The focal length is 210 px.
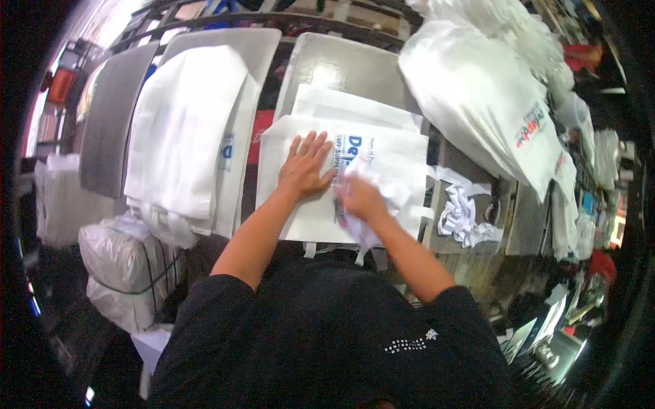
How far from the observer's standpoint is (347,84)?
463 millimetres

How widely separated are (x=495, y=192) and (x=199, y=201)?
887mm

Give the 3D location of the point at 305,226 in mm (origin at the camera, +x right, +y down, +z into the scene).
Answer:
(-80, 57, 487)

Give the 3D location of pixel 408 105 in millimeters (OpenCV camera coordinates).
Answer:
(190, -269, 516)

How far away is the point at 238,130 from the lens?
432mm

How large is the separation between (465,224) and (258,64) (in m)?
0.733

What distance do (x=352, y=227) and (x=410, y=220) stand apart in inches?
6.14

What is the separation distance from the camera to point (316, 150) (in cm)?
46.4

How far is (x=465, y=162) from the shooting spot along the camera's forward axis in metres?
0.553

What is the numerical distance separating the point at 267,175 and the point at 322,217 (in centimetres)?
16.5

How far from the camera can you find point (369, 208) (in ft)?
1.355

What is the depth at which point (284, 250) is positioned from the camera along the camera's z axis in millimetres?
538

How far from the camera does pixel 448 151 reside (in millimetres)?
541

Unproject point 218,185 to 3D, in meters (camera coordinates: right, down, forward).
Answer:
(-0.295, -0.041, 0.447)

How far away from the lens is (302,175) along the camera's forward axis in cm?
45.1

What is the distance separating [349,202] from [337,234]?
0.114m

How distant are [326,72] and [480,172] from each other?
55.5 centimetres

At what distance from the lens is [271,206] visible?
1.228 feet
